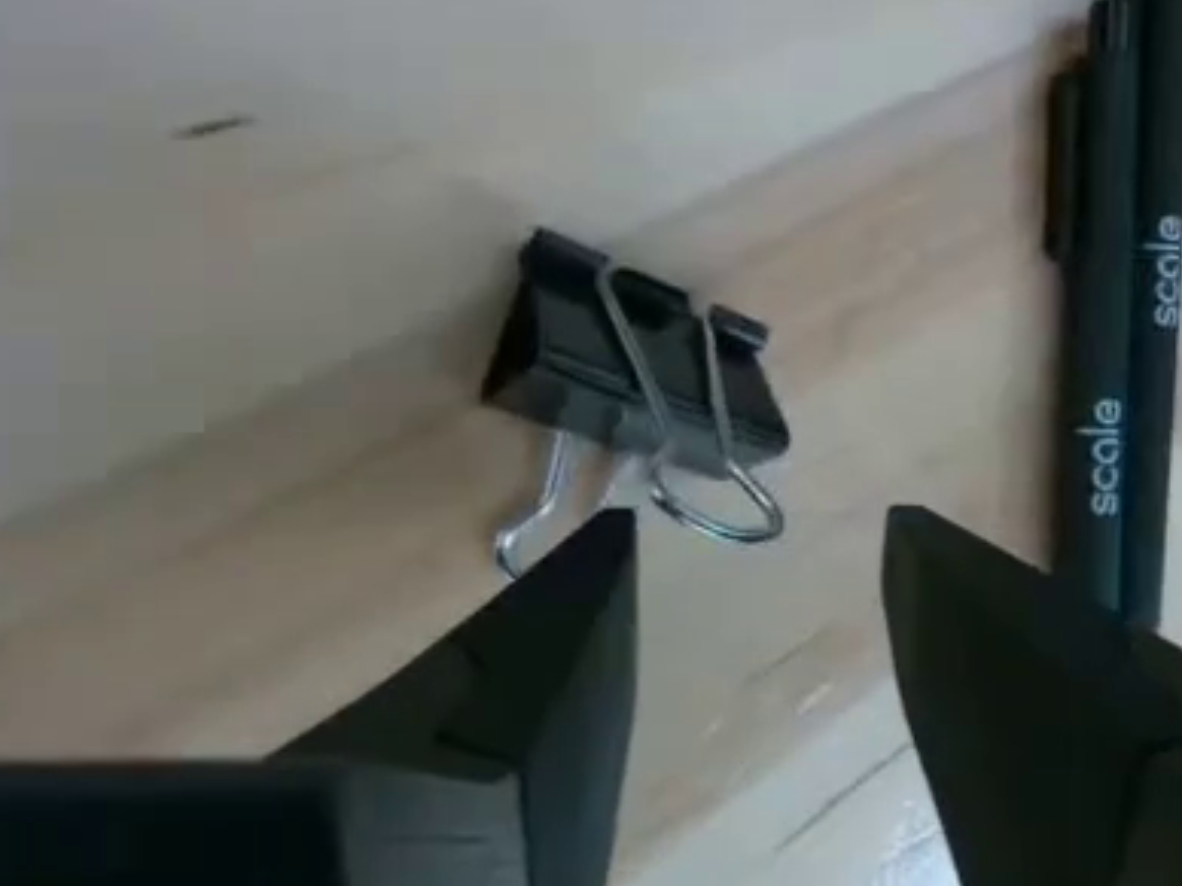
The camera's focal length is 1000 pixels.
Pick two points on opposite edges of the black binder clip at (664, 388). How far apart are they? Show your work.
Physical span ≈ 3.2 cm
Edge pixels: (495, 404), (765, 380)
Span in pixels = √((765 − 495)² + (404 − 380)²) = 271 px
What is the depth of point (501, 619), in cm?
7.7
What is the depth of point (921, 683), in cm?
9.4
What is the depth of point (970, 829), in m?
0.084
